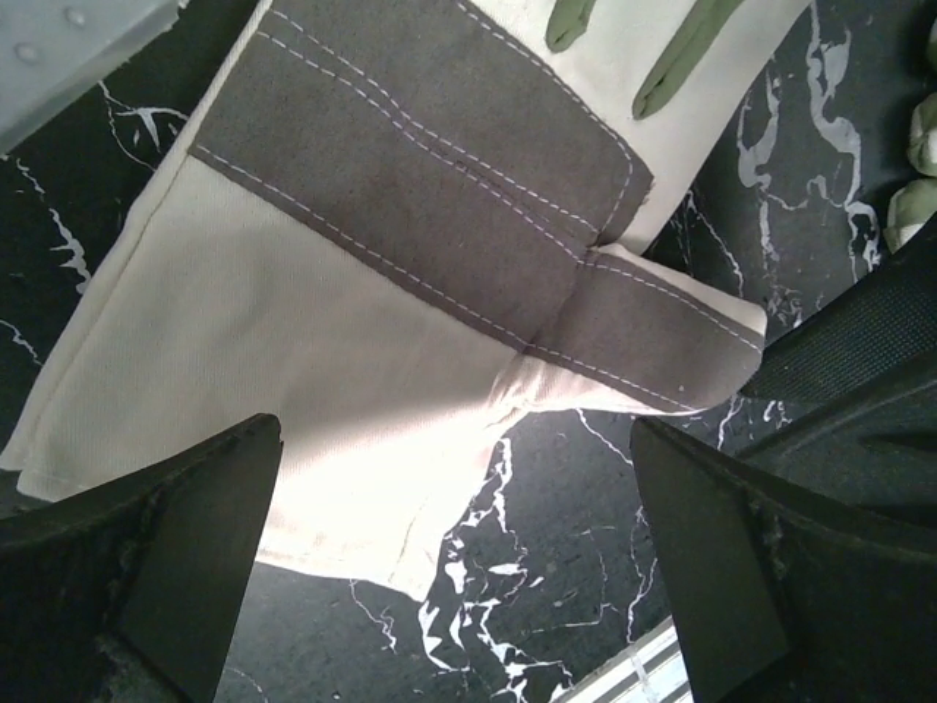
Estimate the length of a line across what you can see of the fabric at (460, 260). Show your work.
True span ≈ 15.9 cm
Opposite edges: (272, 562), (569, 88)
Span in pixels = sqrt((569 - 272)^2 + (562 - 88)^2) = 559 px
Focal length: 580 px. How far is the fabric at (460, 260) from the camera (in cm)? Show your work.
Depth = focal length * true span / span in pixels = 580 * 15.9 / 559 = 16.5 cm
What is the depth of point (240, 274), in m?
0.14
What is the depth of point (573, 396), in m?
0.17
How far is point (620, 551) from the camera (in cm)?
23.5
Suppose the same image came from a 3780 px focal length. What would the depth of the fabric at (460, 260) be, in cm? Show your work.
Depth = focal length * true span / span in pixels = 3780 * 15.9 / 559 = 107.5 cm
